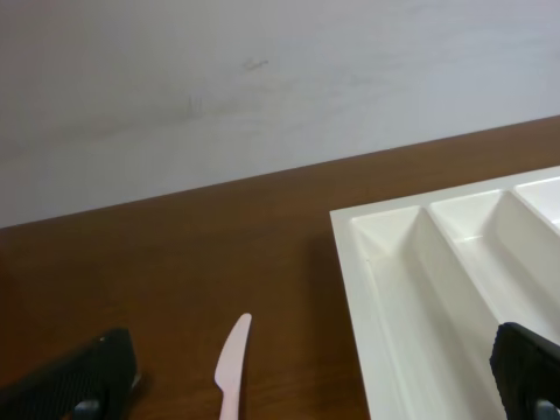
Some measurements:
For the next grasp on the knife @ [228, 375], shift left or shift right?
Left

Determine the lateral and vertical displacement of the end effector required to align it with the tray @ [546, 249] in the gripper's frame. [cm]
Right 19.2 cm; down 9.4 cm

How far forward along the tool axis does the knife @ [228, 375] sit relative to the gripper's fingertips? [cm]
14.0 cm

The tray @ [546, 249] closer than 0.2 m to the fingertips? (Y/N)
N

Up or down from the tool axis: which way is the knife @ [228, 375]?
Down

